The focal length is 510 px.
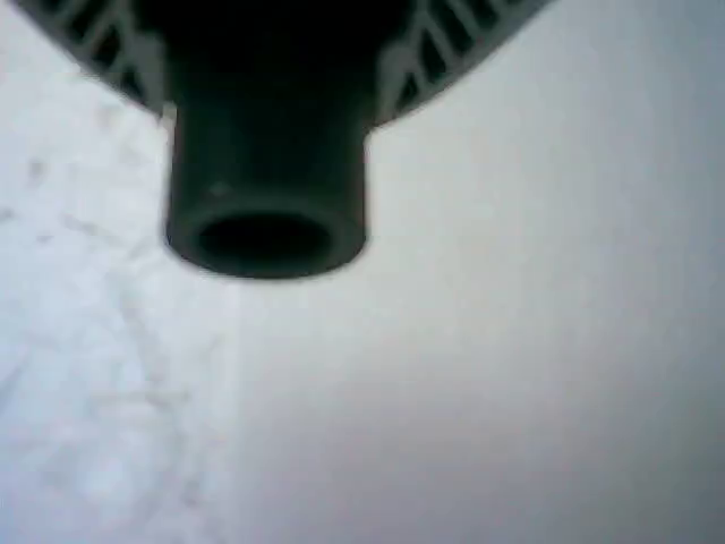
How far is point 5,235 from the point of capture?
19.3cm

